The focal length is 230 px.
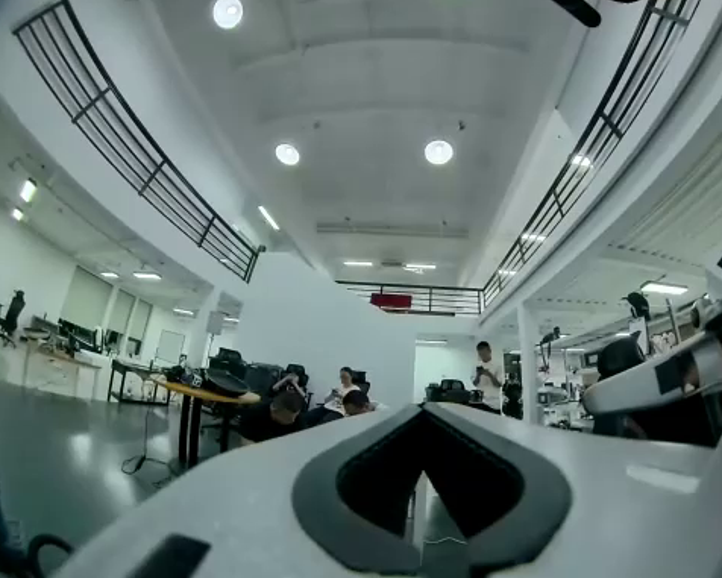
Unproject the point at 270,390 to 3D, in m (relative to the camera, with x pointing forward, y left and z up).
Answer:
(3.513, 1.501, -1.606)

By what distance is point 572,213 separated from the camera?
5.524 ft

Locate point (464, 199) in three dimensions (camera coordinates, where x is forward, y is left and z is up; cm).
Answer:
(567.6, -279.2, 254.5)

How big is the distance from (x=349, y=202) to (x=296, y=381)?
5.165 metres

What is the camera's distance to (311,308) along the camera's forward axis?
4721mm

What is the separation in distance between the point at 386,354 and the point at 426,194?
4409 mm

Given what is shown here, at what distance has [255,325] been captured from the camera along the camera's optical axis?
187.60 inches

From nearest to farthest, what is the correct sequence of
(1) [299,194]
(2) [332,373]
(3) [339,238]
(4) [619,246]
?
1. (4) [619,246]
2. (2) [332,373]
3. (1) [299,194]
4. (3) [339,238]

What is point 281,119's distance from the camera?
4595 mm

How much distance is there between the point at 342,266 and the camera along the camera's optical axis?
989.4 centimetres

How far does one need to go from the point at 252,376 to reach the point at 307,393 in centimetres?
96.3

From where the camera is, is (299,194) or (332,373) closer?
(332,373)

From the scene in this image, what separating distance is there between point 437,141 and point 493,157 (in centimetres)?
200.5

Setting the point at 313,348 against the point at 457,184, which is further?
the point at 457,184

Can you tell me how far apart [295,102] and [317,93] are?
0.568m

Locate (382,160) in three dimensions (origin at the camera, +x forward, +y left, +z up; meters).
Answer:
(5.227, -0.437, 3.173)

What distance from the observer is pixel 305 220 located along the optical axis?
24.971ft

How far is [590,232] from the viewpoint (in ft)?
4.916

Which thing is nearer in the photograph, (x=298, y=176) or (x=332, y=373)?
(x=332, y=373)

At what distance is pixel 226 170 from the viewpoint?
4.805 m

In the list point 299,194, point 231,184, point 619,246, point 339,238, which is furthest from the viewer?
point 339,238

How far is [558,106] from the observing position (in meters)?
2.041

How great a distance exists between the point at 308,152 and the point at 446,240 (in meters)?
5.061
